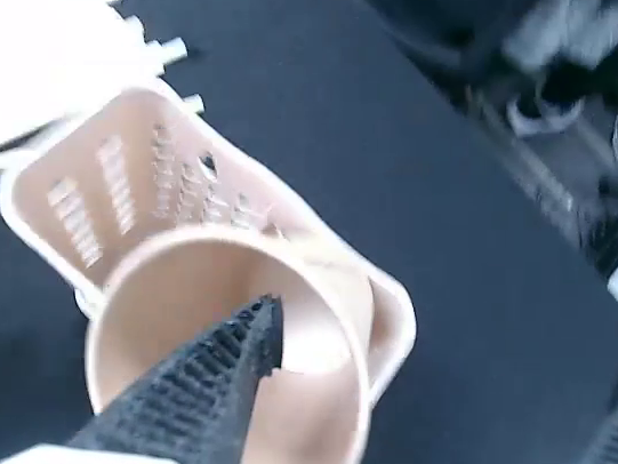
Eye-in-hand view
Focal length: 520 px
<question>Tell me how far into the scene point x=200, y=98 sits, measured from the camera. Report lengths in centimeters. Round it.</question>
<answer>37 centimeters</answer>
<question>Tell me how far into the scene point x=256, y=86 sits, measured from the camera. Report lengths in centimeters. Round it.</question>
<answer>39 centimeters</answer>
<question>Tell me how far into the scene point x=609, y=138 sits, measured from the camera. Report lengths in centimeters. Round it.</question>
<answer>154 centimeters</answer>
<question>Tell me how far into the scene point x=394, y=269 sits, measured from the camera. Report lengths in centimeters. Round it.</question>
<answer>38 centimeters</answer>
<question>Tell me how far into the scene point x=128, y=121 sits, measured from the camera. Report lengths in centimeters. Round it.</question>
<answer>21 centimeters</answer>
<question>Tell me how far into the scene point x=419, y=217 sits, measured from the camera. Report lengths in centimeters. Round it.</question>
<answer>40 centimeters</answer>
